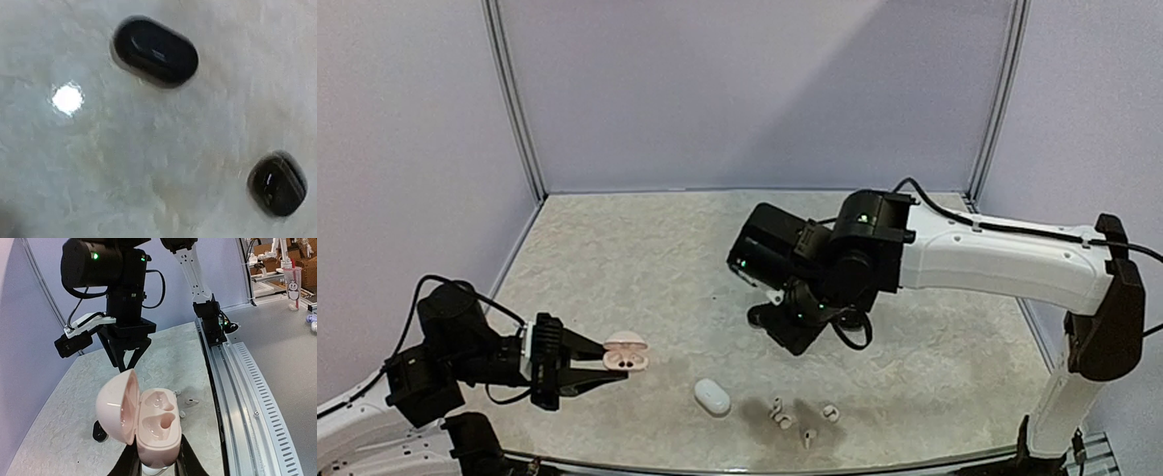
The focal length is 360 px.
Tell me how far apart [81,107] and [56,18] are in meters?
0.071

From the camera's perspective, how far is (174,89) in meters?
0.280

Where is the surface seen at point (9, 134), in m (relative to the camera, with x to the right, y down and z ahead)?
(-0.104, 0.010, 0.234)

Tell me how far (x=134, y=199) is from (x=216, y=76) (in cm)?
12.1

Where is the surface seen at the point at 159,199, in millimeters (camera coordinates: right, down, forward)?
(1, 61, 266)

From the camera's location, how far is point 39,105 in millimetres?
243

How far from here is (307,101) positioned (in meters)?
0.328

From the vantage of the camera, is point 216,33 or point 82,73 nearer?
point 82,73

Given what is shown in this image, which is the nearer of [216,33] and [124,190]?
[124,190]

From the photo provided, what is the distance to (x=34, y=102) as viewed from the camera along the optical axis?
9.53 inches

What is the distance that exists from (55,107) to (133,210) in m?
0.095

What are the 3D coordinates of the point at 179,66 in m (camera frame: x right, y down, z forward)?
(0.016, -0.039, 0.260)

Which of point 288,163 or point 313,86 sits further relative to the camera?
point 313,86

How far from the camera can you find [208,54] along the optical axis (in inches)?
11.60

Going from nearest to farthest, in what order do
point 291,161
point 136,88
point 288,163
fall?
point 136,88, point 288,163, point 291,161

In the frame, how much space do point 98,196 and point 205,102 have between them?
114mm

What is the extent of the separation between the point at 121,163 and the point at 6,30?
131 millimetres

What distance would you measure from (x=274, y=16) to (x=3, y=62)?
24.9 cm

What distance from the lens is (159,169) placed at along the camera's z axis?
10.57 inches

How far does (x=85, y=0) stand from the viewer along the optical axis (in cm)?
26.4

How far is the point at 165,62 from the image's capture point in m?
0.257

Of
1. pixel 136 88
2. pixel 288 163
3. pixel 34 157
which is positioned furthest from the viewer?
pixel 288 163

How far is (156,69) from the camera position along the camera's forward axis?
25.9 centimetres
